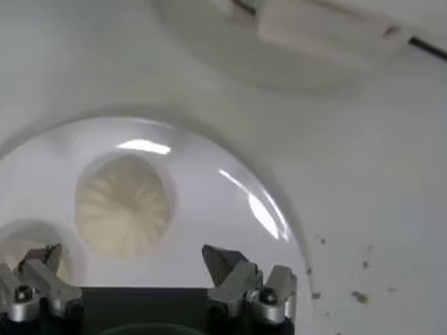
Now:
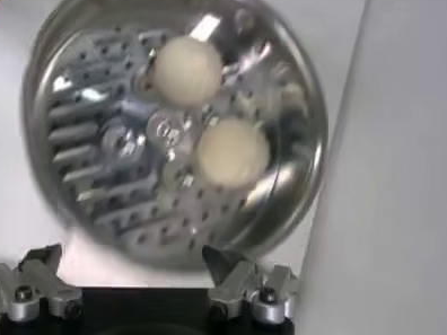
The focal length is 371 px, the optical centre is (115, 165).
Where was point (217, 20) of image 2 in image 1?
out of view
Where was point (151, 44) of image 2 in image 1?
out of view
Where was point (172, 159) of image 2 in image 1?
out of view
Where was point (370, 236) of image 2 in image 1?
out of view
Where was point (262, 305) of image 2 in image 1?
on the gripper
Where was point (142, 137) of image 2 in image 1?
out of view
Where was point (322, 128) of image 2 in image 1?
out of view
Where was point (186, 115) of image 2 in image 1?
out of view
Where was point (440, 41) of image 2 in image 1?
out of view
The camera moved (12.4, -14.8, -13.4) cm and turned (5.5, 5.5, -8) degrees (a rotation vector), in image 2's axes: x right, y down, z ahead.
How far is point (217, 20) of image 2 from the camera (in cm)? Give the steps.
Same point in image 1: out of view, so can't triangulate
Depth by eye ≈ 42.1 cm
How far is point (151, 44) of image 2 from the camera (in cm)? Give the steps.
Same point in image 1: out of view, so can't triangulate
Depth by eye ≈ 42.7 cm
